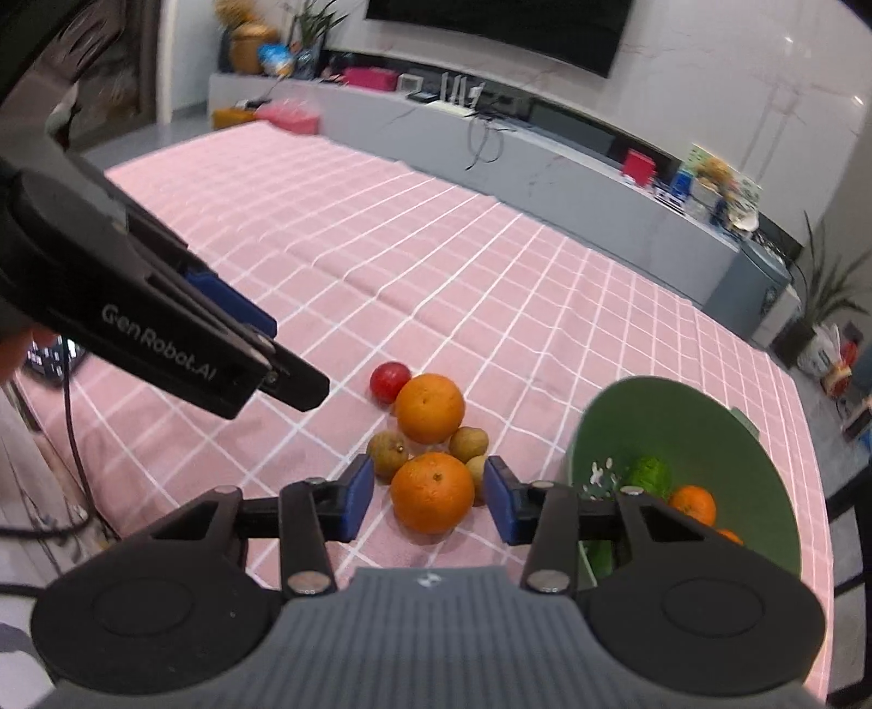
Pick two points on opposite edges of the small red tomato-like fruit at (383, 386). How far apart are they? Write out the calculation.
Real span ≈ 3.1 cm
Edge pixels: (374, 400), (400, 363)
Span in pixels = √((400 - 374)² + (400 - 363)²) = 45 px
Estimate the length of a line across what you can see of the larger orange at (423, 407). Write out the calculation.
Real span ≈ 4.3 cm
Edge pixels: (398, 393), (459, 427)
Span in pixels = √((459 - 398)² + (427 - 393)²) = 70 px
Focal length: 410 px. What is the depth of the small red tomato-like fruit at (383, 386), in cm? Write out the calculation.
Depth = focal length × real span / span in pixels = 410 × 3.1 / 45 = 28.2 cm
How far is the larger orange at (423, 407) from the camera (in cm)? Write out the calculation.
Depth = focal length × real span / span in pixels = 410 × 4.3 / 70 = 25.2 cm
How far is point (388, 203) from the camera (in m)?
0.500
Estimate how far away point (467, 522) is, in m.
0.231
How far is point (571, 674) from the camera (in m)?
0.038
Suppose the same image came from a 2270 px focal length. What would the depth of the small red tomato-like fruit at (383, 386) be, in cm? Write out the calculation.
Depth = focal length × real span / span in pixels = 2270 × 3.1 / 45 = 156.4 cm
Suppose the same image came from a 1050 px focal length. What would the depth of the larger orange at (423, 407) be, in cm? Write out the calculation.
Depth = focal length × real span / span in pixels = 1050 × 4.3 / 70 = 64.5 cm
